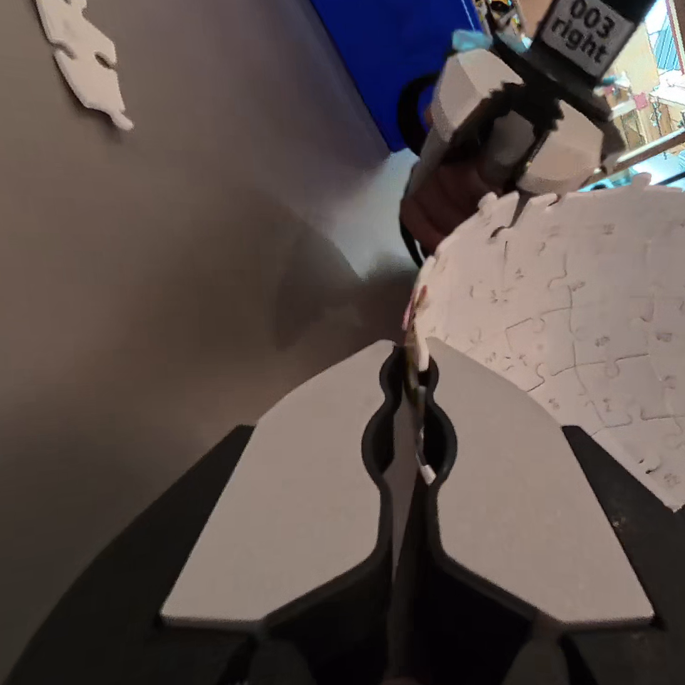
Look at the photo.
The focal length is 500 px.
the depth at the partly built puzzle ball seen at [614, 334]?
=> It's about 6.8 inches away.
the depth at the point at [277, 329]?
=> It's about 8.6 inches away.
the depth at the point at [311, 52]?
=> It's about 14.8 inches away.
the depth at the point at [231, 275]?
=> It's about 8.1 inches away.
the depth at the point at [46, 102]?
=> It's about 6.6 inches away.
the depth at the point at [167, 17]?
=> It's about 9.4 inches away.
